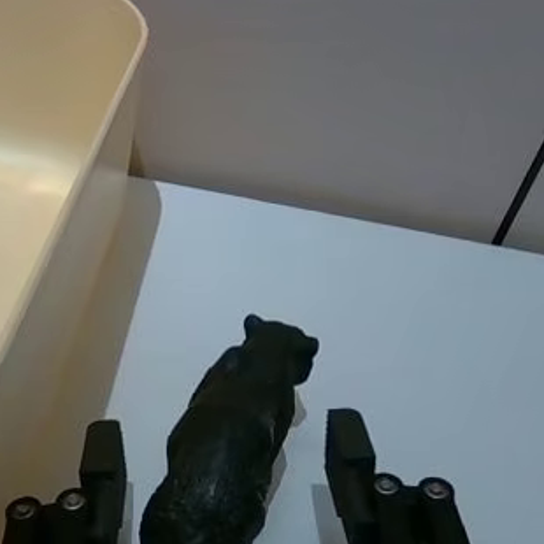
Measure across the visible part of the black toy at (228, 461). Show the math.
Real size ≈ 2.7 cm
Endpoints: (166, 441), (271, 476)
Size in the image = √((271 - 166)² + (476 - 441)²) = 111 px
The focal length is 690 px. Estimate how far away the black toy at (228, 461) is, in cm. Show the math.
Distance from the camera = focal length · real size / size in the image = 690 · 2.7 / 111 = 16.8 cm
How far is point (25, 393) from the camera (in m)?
0.169
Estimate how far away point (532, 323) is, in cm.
26.7
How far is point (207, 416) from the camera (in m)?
0.171
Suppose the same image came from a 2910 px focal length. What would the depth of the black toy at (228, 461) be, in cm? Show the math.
Distance from the camera = focal length · real size / size in the image = 2910 · 2.7 / 111 = 70.8 cm
